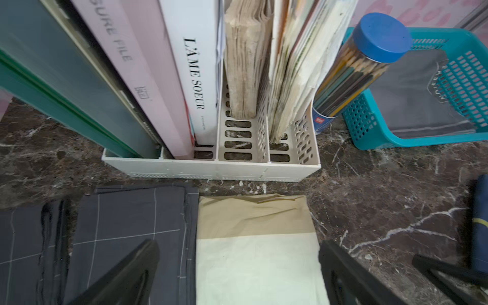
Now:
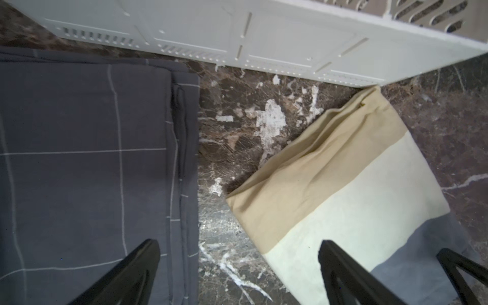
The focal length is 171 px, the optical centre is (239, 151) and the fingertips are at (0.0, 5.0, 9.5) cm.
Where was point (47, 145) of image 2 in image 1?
[116, 234]
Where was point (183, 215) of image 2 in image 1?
[187, 273]
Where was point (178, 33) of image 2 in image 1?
[188, 172]
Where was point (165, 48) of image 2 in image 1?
[181, 176]
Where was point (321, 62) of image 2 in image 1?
[258, 175]
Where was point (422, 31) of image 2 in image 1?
[286, 164]
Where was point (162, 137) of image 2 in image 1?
[177, 223]
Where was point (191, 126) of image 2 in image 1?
[194, 215]
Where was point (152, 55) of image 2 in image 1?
[175, 179]
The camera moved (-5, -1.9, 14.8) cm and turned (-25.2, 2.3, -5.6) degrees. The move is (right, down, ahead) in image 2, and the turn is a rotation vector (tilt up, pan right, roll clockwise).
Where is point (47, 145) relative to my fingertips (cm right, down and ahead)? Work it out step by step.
Match in image 1: (116, 234)
Lens distortion: small
Corrected for the turn = (116, 234) rotated by (25.2, -2.3, 5.6) degrees = (113, 143)
Disparity in x = 113 - 47 = 66 px
Pixels from centre = 113 - 239 = -126 px
Depth = (focal length · move right - pixels from centre · move ahead) / disparity = (171 · (-5) - (-126) · 14.8) / 66 = (-855 - (-1864.8)) / 66 = 1009.8 / 66 = 15.3 cm
Right of the camera = (x - centre x) · depth / focal length = (47 - 239) · 15.3 / 171 = -17.2 cm
Down from the camera = (y - centre y) · depth / focal length = (145 - 151) · 15.3 / 171 = -0.5 cm
Offset = (right, down, depth) - fingertips = (-17.2, -0.5, 15.3) - (0.0, 5.0, 9.5) = (-17.2, -5.5, 5.8) cm
Would the fingertips close on that exact spot? no
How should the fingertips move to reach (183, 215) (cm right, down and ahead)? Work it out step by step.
Match in image 1: (187, 273)
Lens distortion: small, but non-square pixels can throw off triangulation
Depth by eye ≈ 17.5 cm
Right of the camera ≈ -5.8 cm
Down from the camera ≈ 6.1 cm
Offset = (right, down, depth) - fingertips = (-5.8, 6.1, 17.5) - (0.0, 5.0, 9.5) = (-5.8, 1.1, 8.0) cm
Would the fingertips close on that exact spot? no
